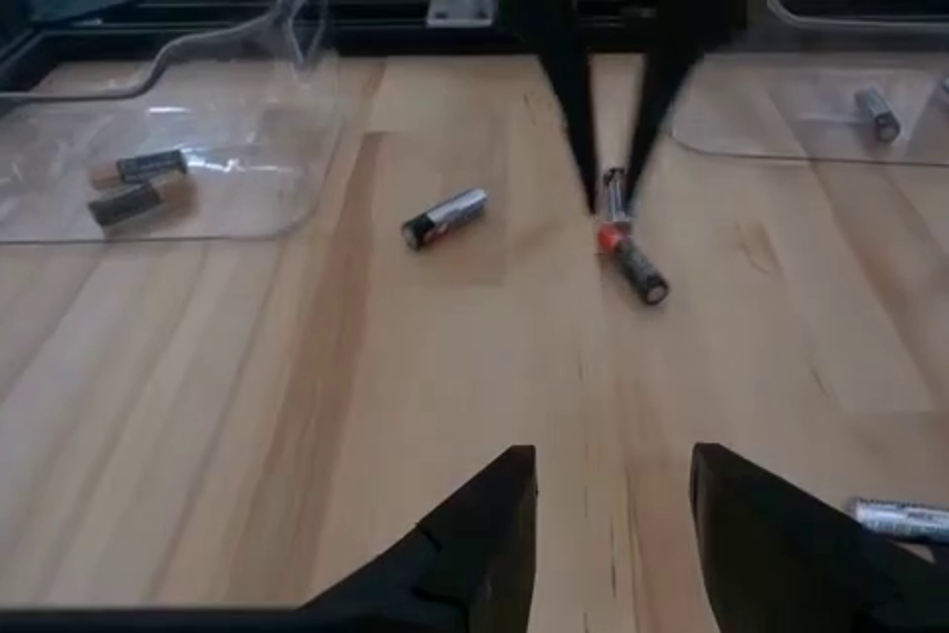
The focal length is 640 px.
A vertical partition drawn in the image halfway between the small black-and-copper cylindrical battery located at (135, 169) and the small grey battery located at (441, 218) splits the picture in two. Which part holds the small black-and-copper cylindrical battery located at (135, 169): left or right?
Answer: Left
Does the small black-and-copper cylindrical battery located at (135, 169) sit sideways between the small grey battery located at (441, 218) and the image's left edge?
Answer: Yes
